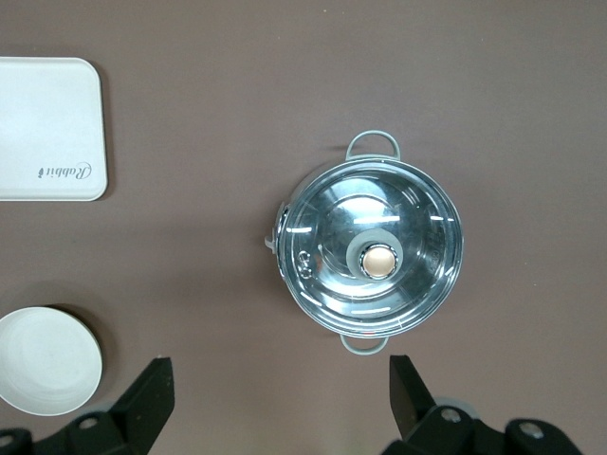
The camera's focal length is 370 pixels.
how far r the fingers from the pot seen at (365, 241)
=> approx. 30.0 cm
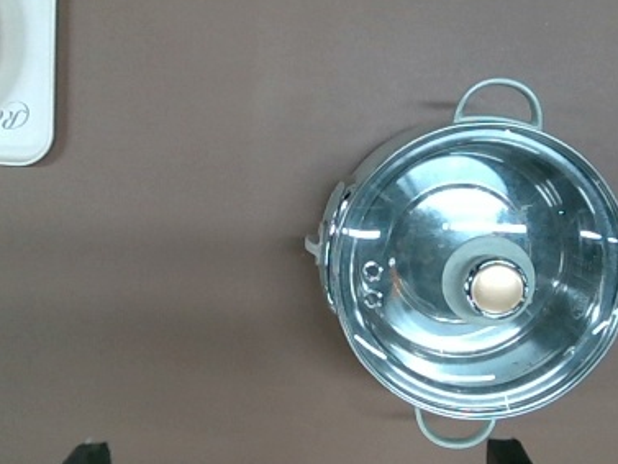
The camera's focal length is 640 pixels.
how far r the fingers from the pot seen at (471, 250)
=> approx. 33.4 cm
